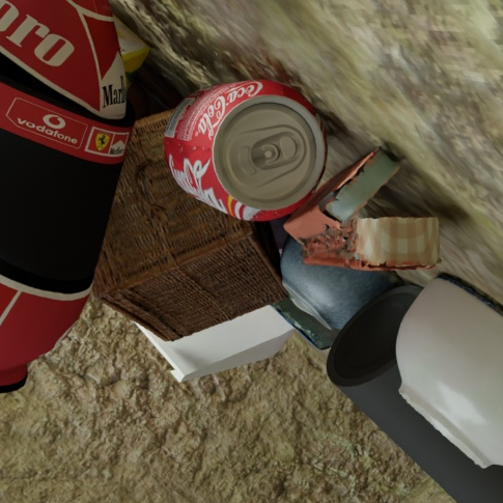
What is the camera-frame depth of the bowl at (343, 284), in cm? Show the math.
Edge pixels: (282, 245), (394, 287)
Real size parallel to the image plane ≈ 8.5 cm
Apparent size = √((394 - 282)² + (287 - 245)²) = 120 px
Focal length ≈ 950 px
Depth = focal length × real size / apparent size = 950 × 8.5 / 120 = 67.3 cm
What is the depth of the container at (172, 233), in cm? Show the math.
Edge pixels: (138, 119), (281, 301)
Real size parallel to the image plane ≈ 17.0 cm
Apparent size = √((281 - 138)² + (301 - 119)²) = 231 px
Depth = focal length × real size / apparent size = 950 × 17.0 / 231 = 69.9 cm
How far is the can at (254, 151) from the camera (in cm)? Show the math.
Edge pixels: (164, 150), (326, 150)
Real size parallel to the image plane ≈ 7.9 cm
Apparent size = 326 - 164 = 162 px
Depth = focal length × real size / apparent size = 950 × 7.9 / 162 = 46.3 cm
